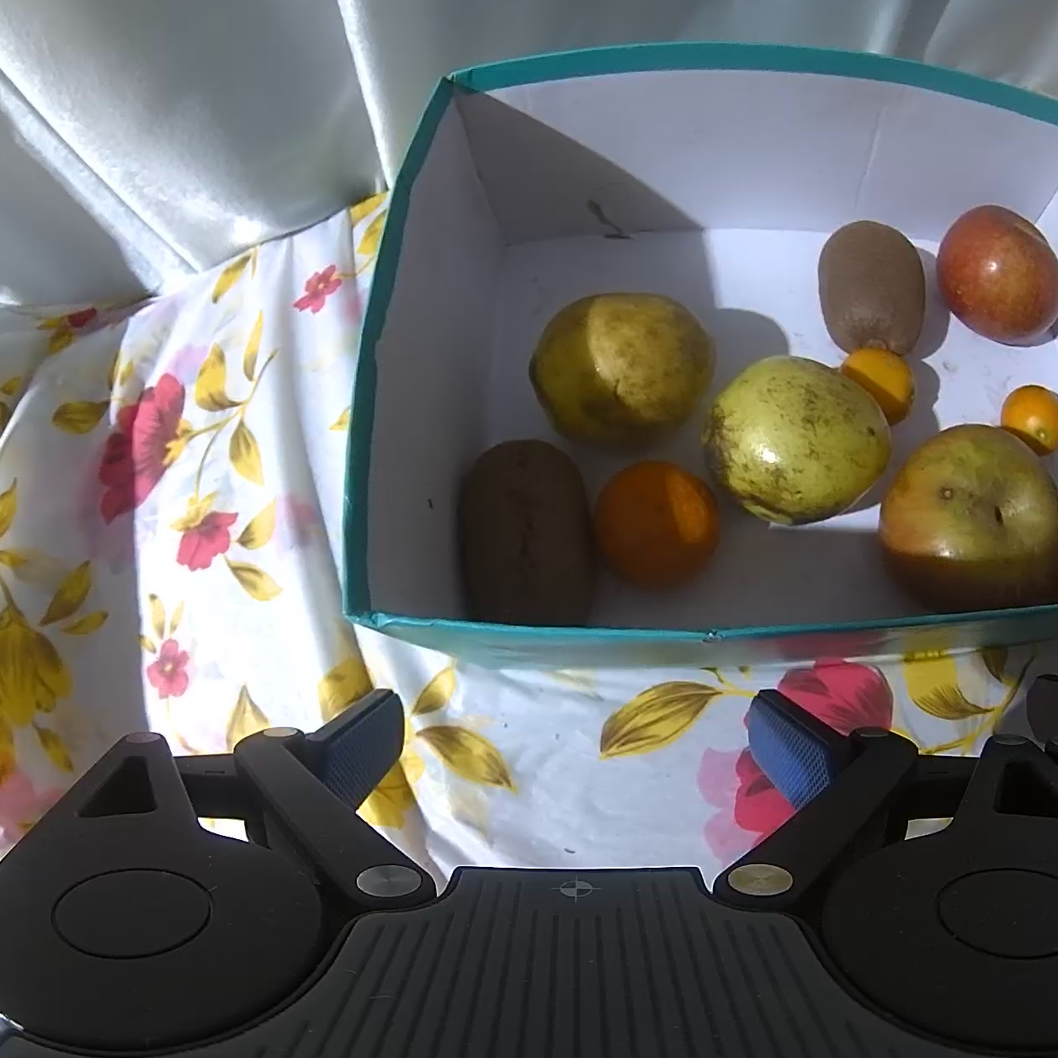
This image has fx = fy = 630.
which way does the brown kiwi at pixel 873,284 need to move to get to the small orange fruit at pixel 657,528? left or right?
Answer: left
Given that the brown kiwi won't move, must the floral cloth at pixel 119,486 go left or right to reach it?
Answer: right
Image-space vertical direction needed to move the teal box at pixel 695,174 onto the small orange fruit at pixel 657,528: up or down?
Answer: down
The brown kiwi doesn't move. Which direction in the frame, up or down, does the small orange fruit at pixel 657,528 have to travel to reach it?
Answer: up
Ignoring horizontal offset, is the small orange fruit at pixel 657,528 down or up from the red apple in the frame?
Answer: down
